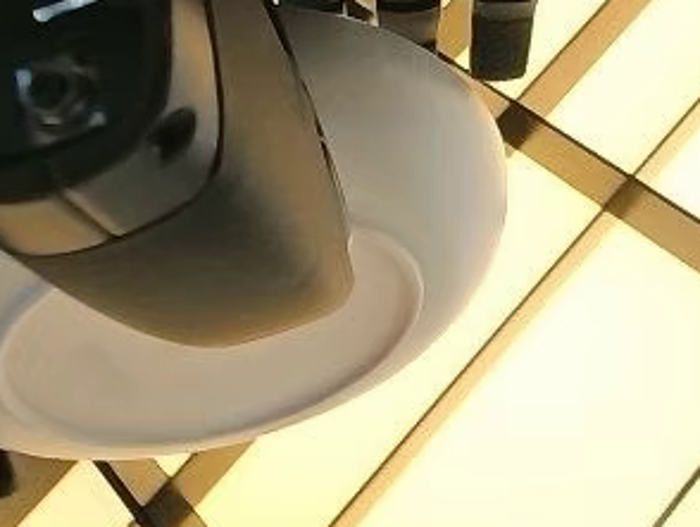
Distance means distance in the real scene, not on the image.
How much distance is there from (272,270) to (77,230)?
1.05 inches

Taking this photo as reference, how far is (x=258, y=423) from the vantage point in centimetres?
17.5

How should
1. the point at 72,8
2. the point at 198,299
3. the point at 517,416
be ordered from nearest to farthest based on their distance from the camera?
the point at 72,8 < the point at 198,299 < the point at 517,416

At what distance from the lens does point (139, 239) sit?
0.230 ft

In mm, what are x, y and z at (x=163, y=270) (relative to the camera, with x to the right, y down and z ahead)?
(-20, 1, 77)

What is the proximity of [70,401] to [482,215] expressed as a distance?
0.097 metres

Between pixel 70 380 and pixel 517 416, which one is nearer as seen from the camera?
pixel 70 380

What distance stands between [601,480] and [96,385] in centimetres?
50.6

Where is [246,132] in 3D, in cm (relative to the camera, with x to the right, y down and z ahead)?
(-1.0, -1.3, 7.1)

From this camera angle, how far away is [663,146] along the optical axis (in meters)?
0.604

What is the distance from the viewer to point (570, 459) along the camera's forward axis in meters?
0.580

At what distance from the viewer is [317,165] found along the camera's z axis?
0.310 feet

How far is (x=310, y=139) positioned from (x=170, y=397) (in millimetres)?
96

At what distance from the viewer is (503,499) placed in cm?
58.4

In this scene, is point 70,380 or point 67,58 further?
point 70,380

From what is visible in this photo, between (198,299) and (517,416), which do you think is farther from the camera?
(517,416)

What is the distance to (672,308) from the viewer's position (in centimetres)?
58.2

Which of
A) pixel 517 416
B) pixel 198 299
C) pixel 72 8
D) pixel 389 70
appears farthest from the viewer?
pixel 517 416

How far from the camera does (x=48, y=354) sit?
14.7 cm

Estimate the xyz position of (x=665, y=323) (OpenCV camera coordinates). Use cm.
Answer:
(25.4, 4.8, 58.1)

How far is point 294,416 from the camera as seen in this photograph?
0.591ft

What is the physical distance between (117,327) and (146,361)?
0.013 metres

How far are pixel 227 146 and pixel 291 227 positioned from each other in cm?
2.0
